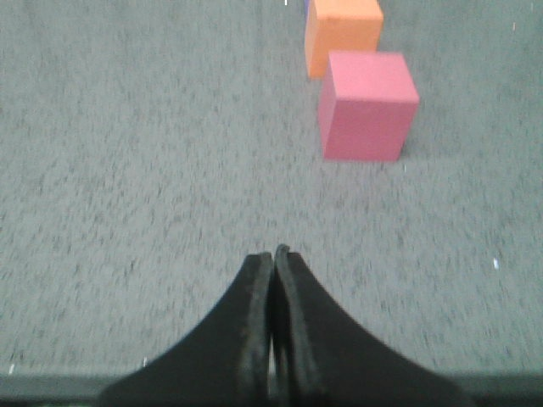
- Where along the depth axis is point (258,77), counting from the camera?
[A] 315.8 centimeters
[B] 80.2 centimeters
[C] 40.4 centimeters
[D] 159.2 centimeters
- C
- Where along the depth axis is point (506,311), counting from the camera?
[A] 35.5 centimeters
[B] 17.8 centimeters
[C] 50.2 centimeters
[D] 25.1 centimeters
- D
- Where along the depth axis is point (53,122), counting from the camera?
[A] 34.4 centimeters
[B] 73.7 centimeters
- A
- Where along the depth axis is point (431,238), counting from the camera?
[A] 45.3 centimeters
[B] 72.1 centimeters
[C] 17.9 centimeters
[D] 28.5 centimeters
- D
- Where along the depth axis is point (428,19), counting from the camera?
[A] 50.2 centimeters
[B] 95.8 centimeters
- A
- Where along the depth axis is point (349,91), counting from the camera?
[A] 29.2 centimeters
[B] 15.6 centimeters
- A
- Estimate how far from the lens point (449,84) is.
[A] 41.2 centimeters
[B] 63.3 centimeters
- A
- What's the spatial distance between point (258,77) and point (506,311)?
[A] 28.2 centimeters
[B] 15.7 centimeters
[C] 8.7 centimeters
[D] 4.8 centimeters
- A
